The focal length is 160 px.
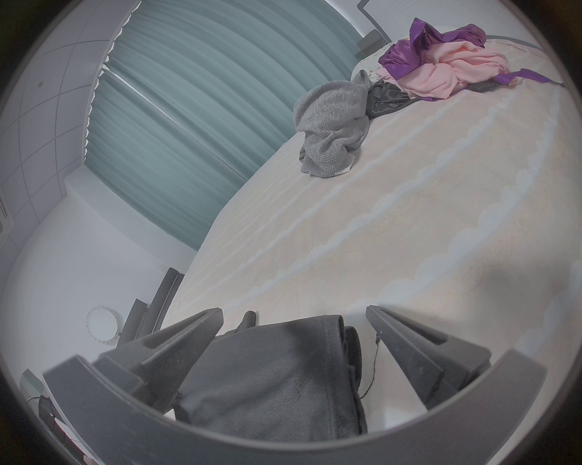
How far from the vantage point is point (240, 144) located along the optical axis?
1.31m

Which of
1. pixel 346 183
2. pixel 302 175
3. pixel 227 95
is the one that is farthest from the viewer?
pixel 227 95

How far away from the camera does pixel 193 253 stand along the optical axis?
2.27 m

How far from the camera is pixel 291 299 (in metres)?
0.15

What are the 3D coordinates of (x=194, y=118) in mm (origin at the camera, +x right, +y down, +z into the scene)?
(-886, -1053, 1111)

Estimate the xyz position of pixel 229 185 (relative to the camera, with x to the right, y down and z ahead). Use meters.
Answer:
(-0.656, -0.512, 1.599)

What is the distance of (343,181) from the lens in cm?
21.0

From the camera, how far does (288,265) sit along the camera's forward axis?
7.53 inches

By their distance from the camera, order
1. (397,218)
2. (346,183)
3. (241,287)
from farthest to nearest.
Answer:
(241,287)
(346,183)
(397,218)

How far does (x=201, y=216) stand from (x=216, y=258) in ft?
5.68

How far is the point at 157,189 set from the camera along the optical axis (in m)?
1.61

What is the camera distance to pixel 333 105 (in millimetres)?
225

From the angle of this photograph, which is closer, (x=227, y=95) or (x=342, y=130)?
(x=342, y=130)

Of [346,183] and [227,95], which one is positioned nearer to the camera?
[346,183]

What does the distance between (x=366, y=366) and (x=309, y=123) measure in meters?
0.31

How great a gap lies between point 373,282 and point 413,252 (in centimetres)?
3.7

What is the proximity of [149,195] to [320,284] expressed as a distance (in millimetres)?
2525

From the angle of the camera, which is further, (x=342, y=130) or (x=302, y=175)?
(x=302, y=175)

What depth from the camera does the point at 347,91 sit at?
228 mm

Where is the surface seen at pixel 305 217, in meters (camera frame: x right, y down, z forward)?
(0.021, -0.021, 0.228)

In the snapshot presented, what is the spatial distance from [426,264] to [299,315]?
4.43 inches

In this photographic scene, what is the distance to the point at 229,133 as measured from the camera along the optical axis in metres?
1.24
